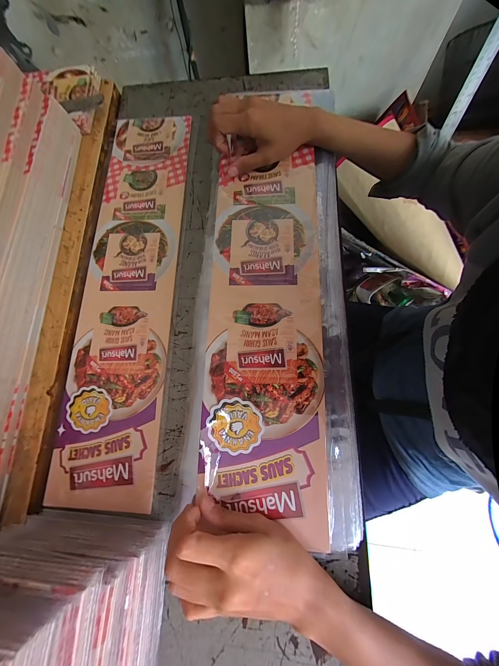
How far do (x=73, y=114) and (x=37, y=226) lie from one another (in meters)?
0.20

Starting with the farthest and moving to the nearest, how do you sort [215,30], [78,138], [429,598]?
1. [429,598]
2. [215,30]
3. [78,138]

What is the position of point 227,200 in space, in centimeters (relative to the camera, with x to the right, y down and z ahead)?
(-2.8, -16.7, 31.3)

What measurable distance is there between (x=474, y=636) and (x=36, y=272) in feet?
4.81

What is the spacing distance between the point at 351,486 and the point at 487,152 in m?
0.37

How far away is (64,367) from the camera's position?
31.3cm

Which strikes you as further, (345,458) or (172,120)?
(172,120)

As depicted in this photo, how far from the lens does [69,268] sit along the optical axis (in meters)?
0.34

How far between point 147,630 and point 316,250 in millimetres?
394

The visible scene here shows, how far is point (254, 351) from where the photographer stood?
0.875ft

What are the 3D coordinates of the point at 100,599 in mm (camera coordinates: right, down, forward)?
(-106, 189, 176)

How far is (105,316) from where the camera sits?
12.80 inches

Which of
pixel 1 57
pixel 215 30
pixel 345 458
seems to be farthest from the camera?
pixel 215 30

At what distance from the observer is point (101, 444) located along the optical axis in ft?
0.95

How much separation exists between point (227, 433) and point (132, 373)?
143 mm

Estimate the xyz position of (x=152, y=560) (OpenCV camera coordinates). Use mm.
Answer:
(-85, 198, 217)

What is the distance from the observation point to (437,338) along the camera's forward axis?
325 mm

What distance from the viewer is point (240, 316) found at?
0.904ft

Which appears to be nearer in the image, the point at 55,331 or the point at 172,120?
the point at 55,331

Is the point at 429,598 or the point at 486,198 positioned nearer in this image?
the point at 486,198

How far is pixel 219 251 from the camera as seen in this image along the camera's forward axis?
0.30 meters

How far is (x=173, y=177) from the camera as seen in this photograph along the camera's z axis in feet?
1.21

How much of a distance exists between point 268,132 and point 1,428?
451 millimetres
